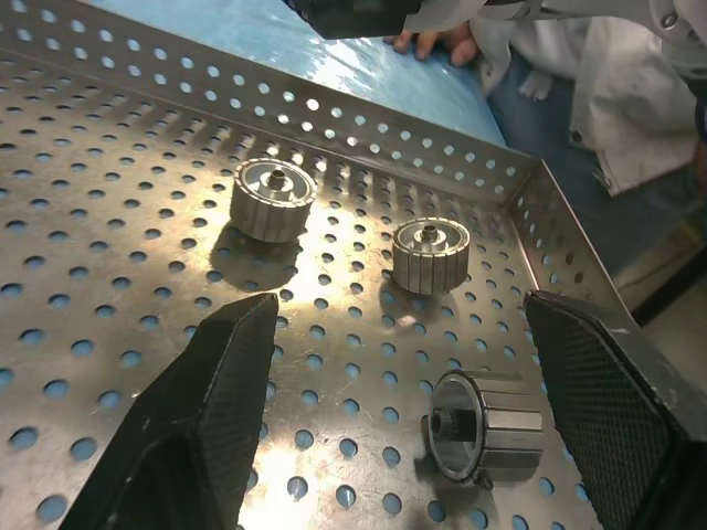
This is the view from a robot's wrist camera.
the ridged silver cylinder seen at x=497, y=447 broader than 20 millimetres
Yes
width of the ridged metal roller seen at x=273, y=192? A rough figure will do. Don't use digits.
Thirty-four millimetres
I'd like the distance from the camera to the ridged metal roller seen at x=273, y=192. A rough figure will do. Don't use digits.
One hundred eighty-five millimetres
